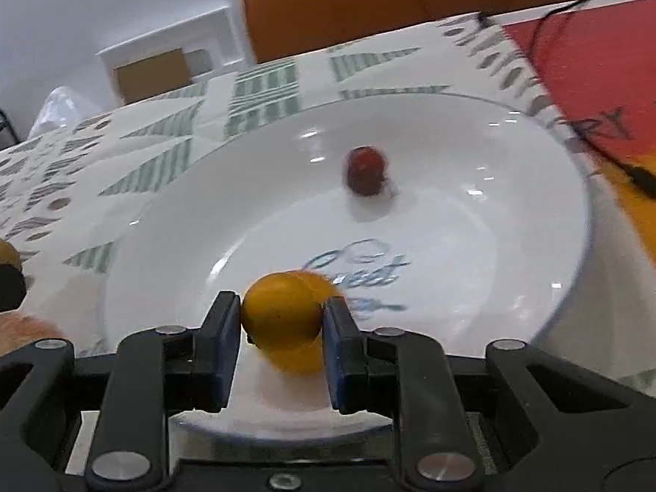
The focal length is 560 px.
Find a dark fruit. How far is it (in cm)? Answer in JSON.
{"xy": [366, 164], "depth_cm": 27.2}
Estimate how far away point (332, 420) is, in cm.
15.5
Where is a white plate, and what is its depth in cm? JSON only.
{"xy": [473, 254], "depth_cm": 22.1}
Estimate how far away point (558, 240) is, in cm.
17.8
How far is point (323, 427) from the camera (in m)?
0.147
